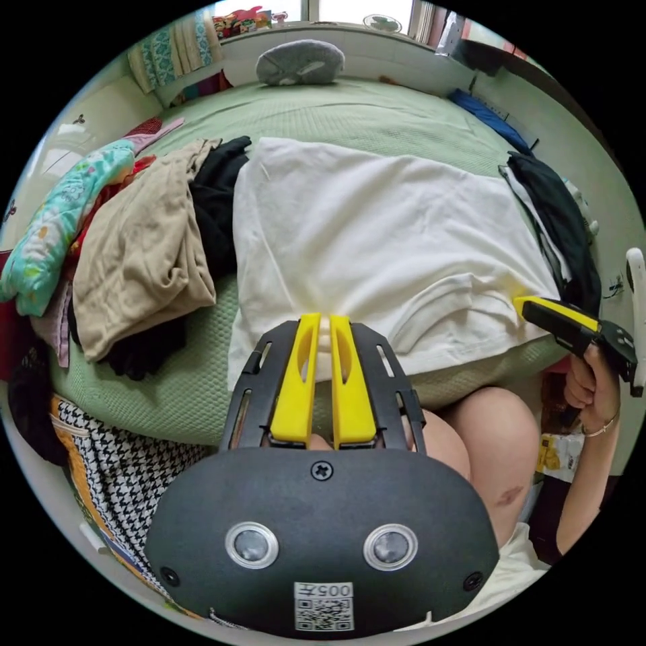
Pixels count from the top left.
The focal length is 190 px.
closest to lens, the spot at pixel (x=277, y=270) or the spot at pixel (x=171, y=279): spot at pixel (x=171, y=279)
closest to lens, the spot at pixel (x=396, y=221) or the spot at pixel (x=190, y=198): spot at pixel (x=190, y=198)
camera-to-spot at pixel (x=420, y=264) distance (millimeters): 224
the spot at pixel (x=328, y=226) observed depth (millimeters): 224
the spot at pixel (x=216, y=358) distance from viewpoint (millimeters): 217
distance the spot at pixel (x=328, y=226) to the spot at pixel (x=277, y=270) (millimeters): 87
